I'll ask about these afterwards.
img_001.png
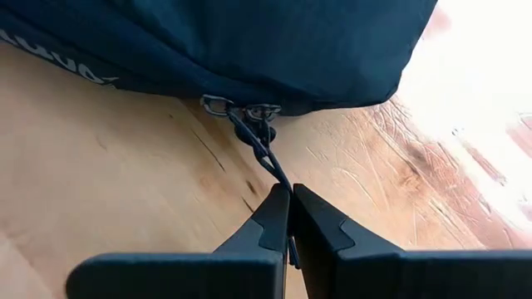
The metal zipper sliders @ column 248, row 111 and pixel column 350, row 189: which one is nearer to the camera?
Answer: The metal zipper sliders @ column 248, row 111.
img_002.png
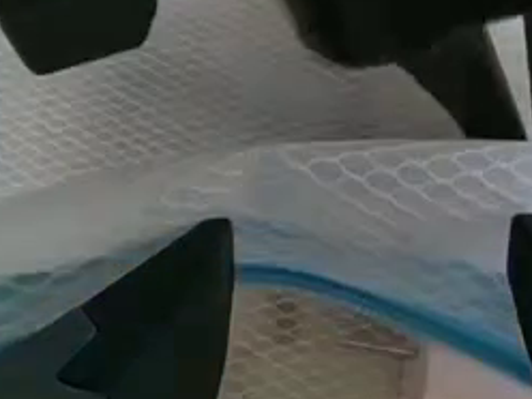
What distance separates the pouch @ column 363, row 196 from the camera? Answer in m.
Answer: 0.13 m.
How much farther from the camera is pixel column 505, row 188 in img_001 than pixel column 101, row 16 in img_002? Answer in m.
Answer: 0.05 m.
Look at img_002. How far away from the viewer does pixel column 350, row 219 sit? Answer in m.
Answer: 0.14 m.
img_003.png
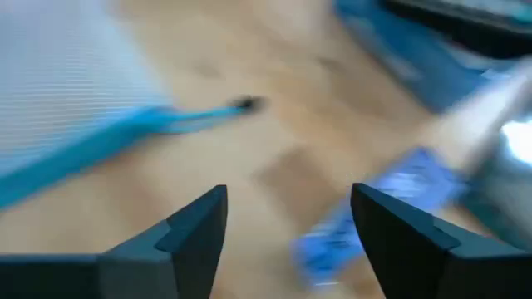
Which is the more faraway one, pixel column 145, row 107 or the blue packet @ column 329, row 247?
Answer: Pixel column 145, row 107.
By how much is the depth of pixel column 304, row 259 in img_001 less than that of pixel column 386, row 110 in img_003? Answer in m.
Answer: 0.13 m.
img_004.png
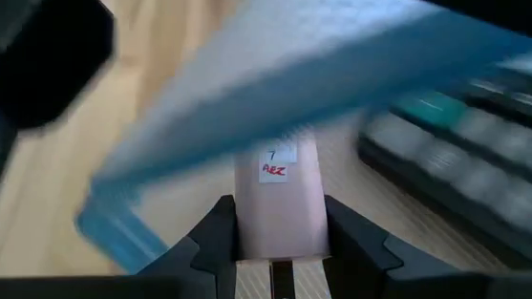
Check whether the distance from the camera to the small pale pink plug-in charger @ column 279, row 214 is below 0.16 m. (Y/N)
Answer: Y.
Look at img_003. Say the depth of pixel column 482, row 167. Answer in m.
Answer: 0.20 m.
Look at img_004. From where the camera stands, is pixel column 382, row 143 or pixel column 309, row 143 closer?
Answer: Pixel column 309, row 143.
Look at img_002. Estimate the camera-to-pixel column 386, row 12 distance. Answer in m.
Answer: 0.07 m.
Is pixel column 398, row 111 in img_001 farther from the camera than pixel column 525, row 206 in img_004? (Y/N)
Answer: Y.
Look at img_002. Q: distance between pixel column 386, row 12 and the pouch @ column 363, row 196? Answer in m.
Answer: 0.07 m.
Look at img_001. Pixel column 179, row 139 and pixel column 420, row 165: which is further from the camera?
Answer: Pixel column 420, row 165.
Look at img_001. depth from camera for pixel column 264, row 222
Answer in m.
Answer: 0.07 m.
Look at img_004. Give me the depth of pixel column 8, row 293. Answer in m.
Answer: 0.03 m.
